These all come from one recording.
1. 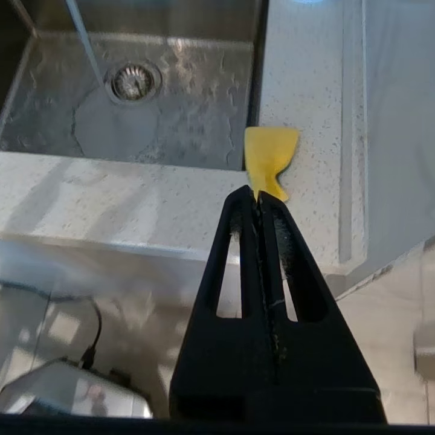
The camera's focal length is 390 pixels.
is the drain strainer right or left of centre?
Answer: left
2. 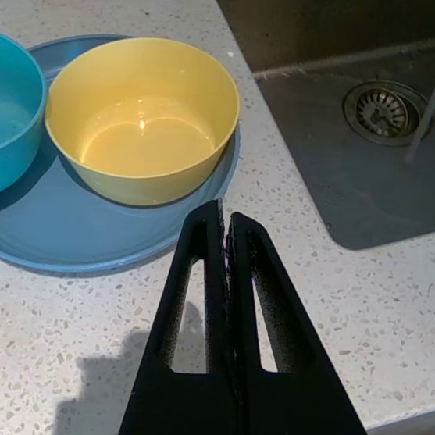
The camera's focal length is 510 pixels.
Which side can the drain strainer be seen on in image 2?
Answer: right
